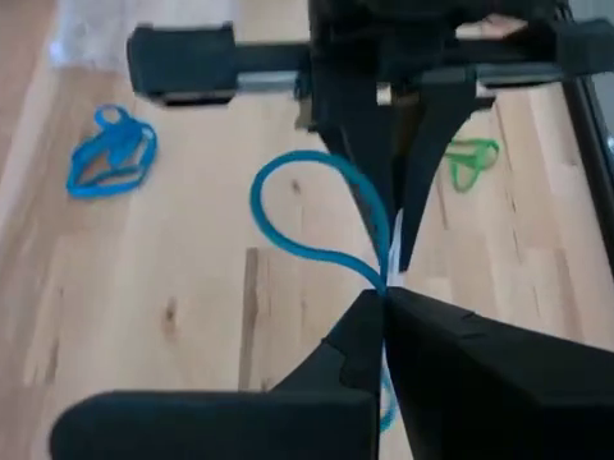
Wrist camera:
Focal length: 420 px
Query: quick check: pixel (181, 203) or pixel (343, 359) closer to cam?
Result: Pixel (343, 359), it seems.
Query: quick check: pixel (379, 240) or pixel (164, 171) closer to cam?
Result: Pixel (379, 240), it seems.
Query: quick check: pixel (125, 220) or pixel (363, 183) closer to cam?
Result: Pixel (363, 183), it seems.
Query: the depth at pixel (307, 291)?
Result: The depth is 328 millimeters.
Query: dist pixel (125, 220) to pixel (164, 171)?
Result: 49 millimeters
